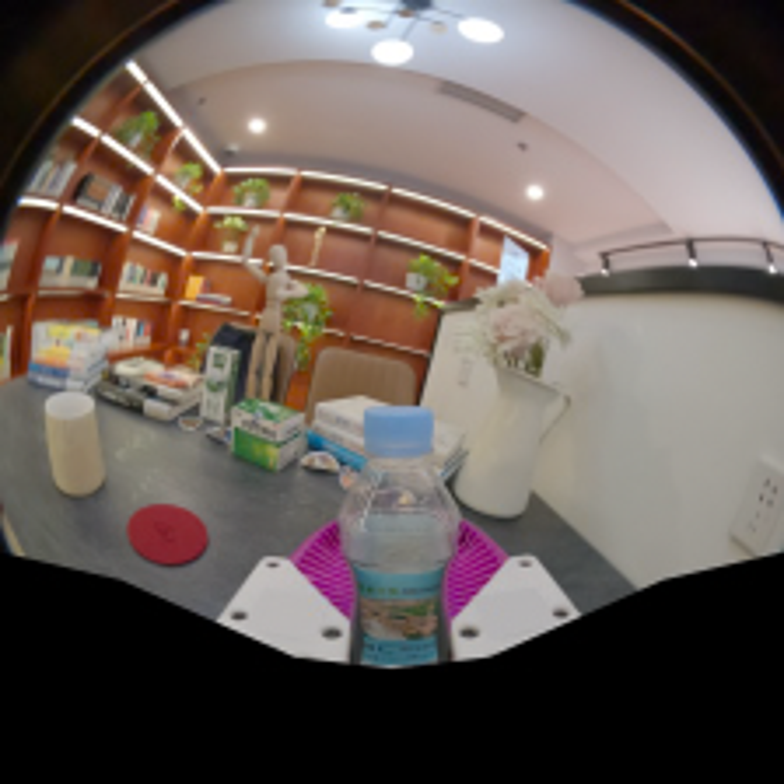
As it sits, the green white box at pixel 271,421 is 7.6 cm tall.
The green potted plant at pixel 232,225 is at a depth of 195.0 cm.
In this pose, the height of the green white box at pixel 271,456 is 3.7 cm.
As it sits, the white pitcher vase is 19.7 cm tall.
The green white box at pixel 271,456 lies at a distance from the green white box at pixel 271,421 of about 5.0 cm.
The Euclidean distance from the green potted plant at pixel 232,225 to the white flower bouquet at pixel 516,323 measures 250.1 cm.
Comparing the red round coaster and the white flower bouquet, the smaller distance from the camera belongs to the red round coaster.
